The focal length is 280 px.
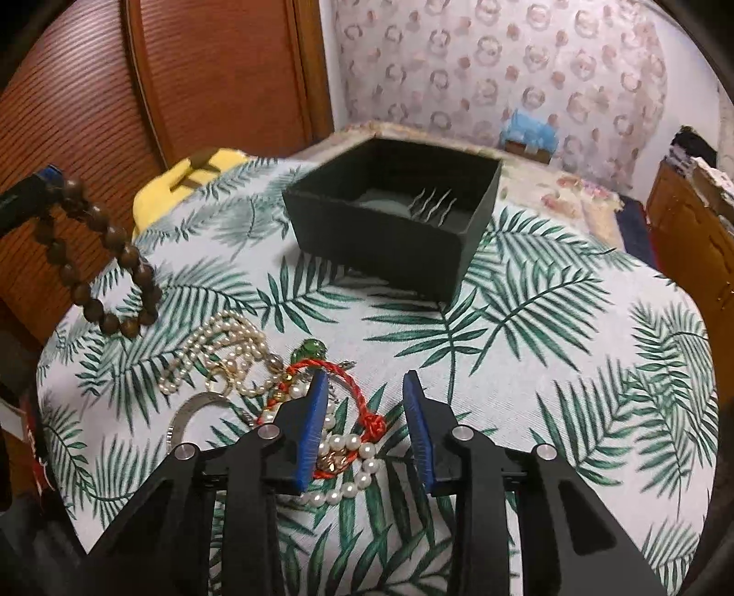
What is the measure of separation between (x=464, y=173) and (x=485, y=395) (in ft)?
0.606

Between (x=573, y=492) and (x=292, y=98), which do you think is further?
(x=292, y=98)

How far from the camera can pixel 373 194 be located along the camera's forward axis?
26.8 cm

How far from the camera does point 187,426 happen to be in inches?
5.33

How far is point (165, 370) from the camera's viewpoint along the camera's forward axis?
16.1 cm

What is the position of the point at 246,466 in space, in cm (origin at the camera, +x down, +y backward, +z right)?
(4.2, -6.1, -3.2)

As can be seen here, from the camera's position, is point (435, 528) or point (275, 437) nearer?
point (275, 437)

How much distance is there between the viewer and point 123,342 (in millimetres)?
180

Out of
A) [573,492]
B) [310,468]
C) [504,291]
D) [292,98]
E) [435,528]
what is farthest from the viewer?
[292,98]

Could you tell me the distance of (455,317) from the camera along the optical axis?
6.69 inches

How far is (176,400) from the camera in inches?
5.75

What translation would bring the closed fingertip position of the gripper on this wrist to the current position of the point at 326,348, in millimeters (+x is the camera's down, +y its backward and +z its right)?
(-14, -35, -24)

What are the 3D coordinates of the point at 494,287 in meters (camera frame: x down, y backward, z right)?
(-0.016, -0.182, 0.090)

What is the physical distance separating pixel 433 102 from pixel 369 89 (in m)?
0.505

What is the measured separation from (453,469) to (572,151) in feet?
6.854

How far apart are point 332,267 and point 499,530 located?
0.191m

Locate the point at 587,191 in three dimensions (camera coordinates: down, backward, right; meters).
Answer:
(-0.485, -0.814, 0.911)

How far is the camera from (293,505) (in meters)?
0.109

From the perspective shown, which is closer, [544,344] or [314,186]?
[544,344]

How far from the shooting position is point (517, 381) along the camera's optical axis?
0.138m

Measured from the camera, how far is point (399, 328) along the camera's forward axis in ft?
0.554

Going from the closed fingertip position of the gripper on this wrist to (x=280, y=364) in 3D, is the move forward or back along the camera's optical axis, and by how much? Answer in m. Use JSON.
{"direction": "forward", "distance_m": 0.025}

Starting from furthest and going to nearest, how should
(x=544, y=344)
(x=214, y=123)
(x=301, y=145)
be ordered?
(x=301, y=145), (x=214, y=123), (x=544, y=344)

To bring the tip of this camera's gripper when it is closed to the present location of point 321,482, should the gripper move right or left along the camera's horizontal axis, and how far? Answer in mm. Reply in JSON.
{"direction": "left", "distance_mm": 22}

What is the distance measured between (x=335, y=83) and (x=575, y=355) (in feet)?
7.902

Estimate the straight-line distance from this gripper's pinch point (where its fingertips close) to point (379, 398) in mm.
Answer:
17

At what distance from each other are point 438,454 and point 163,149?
99.8 cm
